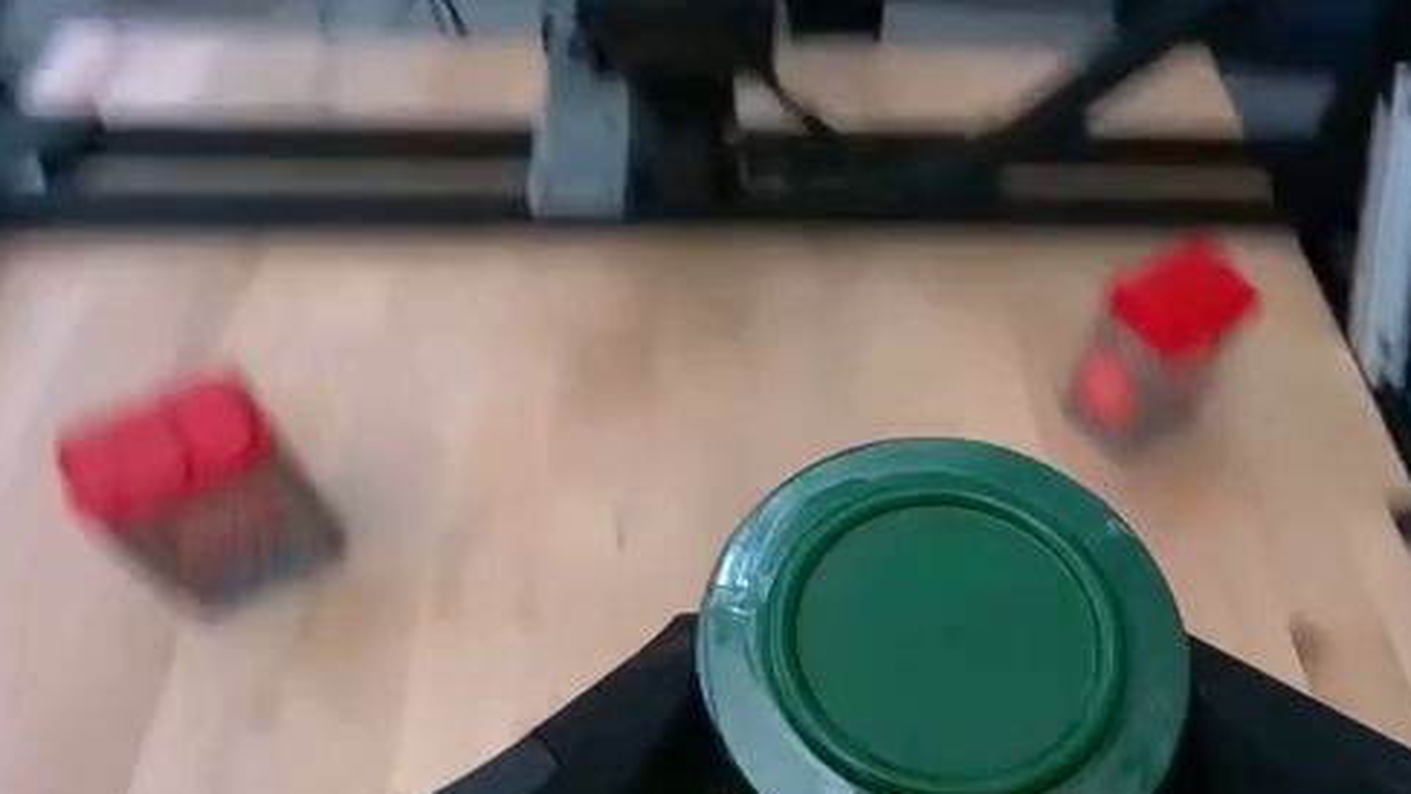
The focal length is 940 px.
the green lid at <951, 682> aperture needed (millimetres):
30
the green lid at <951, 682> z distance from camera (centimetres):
8.2
